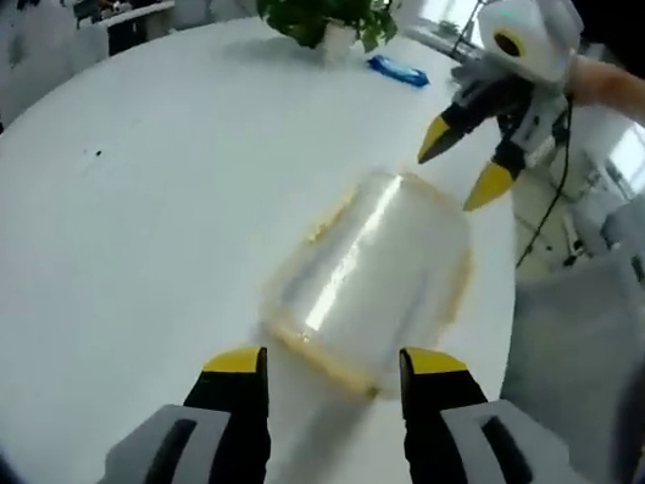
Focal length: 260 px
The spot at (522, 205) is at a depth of 70.7 in.
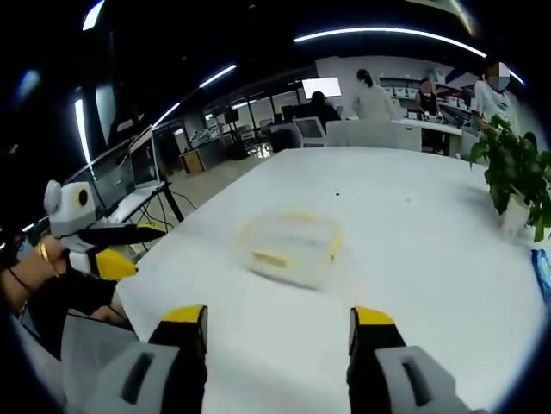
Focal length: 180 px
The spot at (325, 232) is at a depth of 15.2 in.
